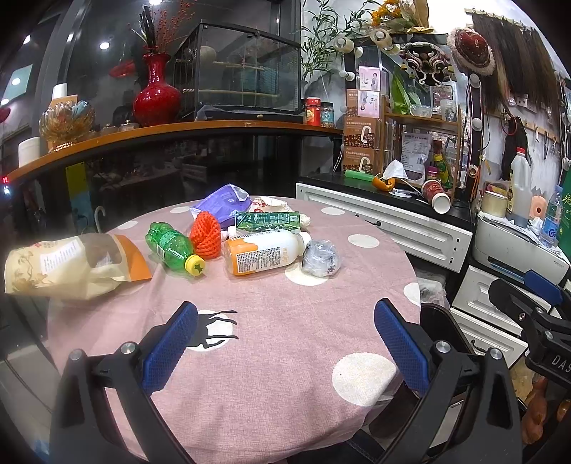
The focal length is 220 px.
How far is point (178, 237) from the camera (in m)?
0.338
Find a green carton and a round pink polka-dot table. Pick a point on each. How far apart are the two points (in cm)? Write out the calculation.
Green carton: at (267, 221), depth ~ 39.0 cm
Round pink polka-dot table: at (271, 357), depth ~ 20.8 cm
Gap in the image plane ~ 15.9 cm
Depth gap = 39.0 - 20.8 = 18.2 cm
Distance = sqrt(gap in the image plane**2 + depth gap**2) = sqrt(15.9**2 + 18.2**2) = 24.2 cm
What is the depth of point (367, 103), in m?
0.872
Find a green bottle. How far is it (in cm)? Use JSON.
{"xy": [171, 247], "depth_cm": 32.1}
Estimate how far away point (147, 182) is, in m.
1.437
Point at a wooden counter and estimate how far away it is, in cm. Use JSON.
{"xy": [161, 133], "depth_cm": 55.1}
